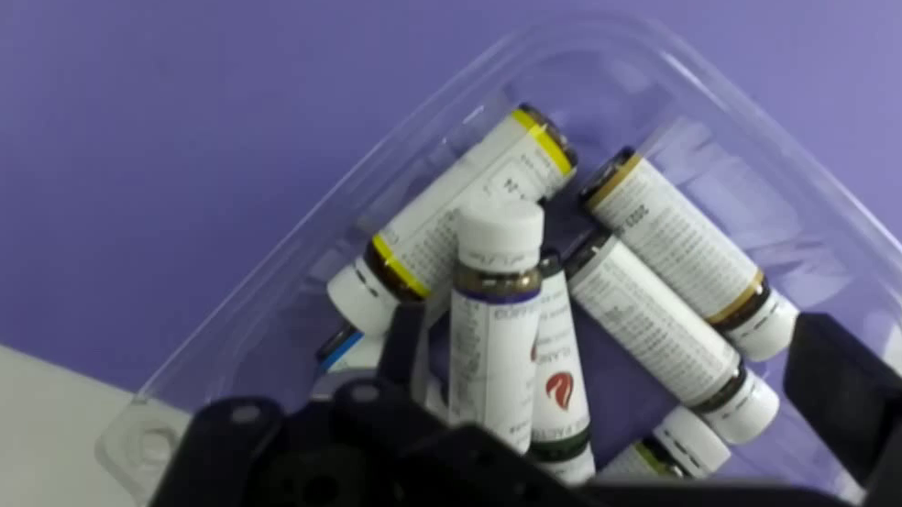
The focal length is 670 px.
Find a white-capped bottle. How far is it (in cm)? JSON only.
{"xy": [622, 294], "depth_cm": 20.6}
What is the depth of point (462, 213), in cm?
17.4
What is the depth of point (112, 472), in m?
0.236
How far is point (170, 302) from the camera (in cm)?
23.3
